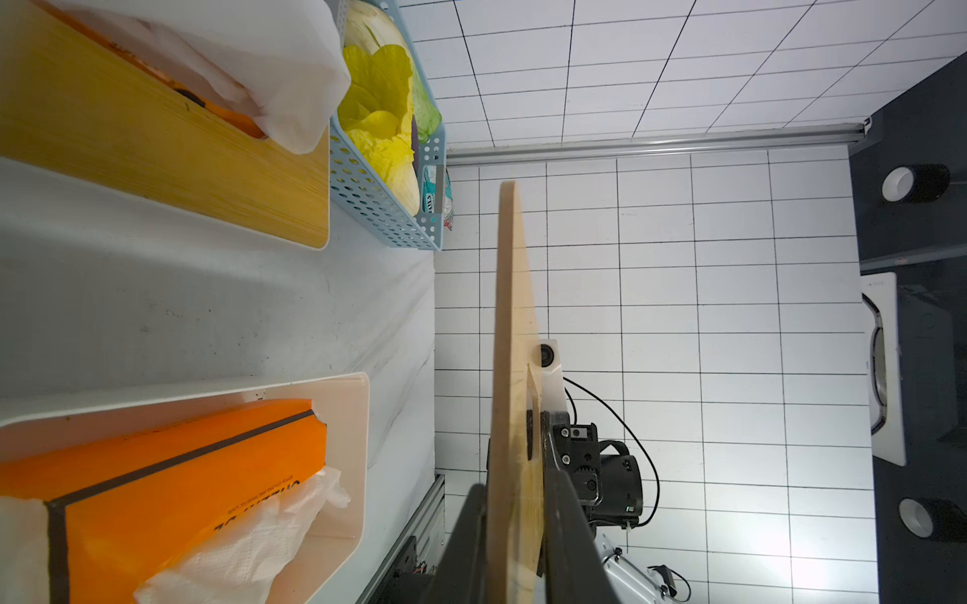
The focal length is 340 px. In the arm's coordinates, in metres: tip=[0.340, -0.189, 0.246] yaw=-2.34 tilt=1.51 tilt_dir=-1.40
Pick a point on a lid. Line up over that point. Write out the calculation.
Lid: at (509, 313)
Going straight down, the gripper lands at: (71, 498)
Gap right in the image ≈ -0.023 m (as if seen from straight overhead; perspective puts the point's pixel right of the landing spot)
Gap up in the image ≈ 0.041 m
Image right, in the arm's axes = (cos(yaw), sin(yaw)) = (cos(-2.34), sin(-2.34)) = (-0.696, -0.718)
Image up, in the arm's axes = (-sin(yaw), cos(yaw)) = (0.718, -0.696)
Move = gap right * image right + gap up * image up = -0.023 * (-0.696, -0.718) + 0.041 * (0.718, -0.696) = (0.045, -0.012) m
Goal = tip + move = (0.340, -0.189) + (0.045, -0.012) = (0.385, -0.201) m
Distance to move = sqrt(0.045^2 + (-0.012)^2) = 0.047 m
Lined up before the move (within 0.02 m)? 0.047 >= 0.02, so no
